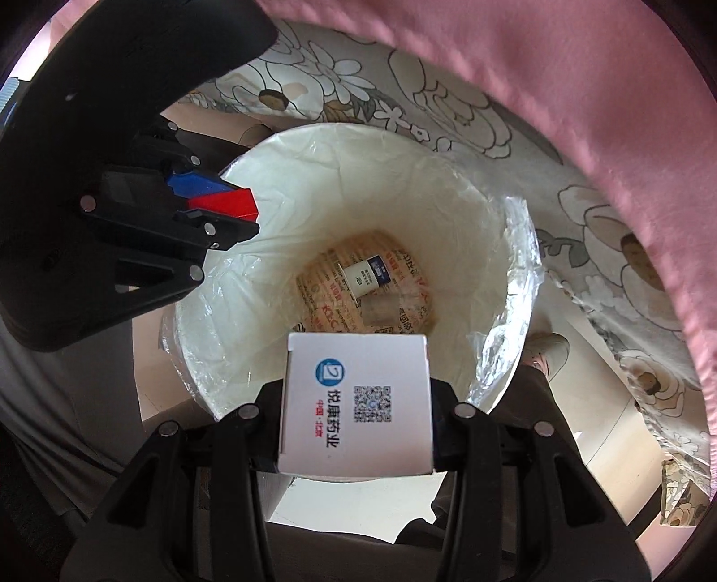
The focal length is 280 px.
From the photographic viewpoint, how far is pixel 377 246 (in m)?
0.414

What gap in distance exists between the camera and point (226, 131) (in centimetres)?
41.2

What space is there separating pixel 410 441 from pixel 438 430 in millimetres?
11

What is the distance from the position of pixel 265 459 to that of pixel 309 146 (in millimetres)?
195

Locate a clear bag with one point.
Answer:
(516, 287)

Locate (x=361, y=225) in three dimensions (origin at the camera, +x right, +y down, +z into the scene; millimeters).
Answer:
(8, -92, 366)

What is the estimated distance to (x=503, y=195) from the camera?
0.109 metres

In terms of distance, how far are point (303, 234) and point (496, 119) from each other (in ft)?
0.933

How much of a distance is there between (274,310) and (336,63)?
263 mm

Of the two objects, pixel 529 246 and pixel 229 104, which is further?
pixel 229 104

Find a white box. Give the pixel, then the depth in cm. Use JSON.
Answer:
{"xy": [359, 403], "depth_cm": 7.1}

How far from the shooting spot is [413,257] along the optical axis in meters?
0.392

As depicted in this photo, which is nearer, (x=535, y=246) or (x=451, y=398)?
(x=451, y=398)

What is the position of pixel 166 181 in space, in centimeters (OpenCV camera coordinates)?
(-9.5, -5.6, 10.6)

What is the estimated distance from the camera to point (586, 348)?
1.269 feet

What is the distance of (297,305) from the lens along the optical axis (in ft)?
1.190

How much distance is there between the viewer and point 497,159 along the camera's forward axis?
0.098m

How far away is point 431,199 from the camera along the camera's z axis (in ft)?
0.666

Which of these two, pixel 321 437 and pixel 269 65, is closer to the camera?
pixel 321 437
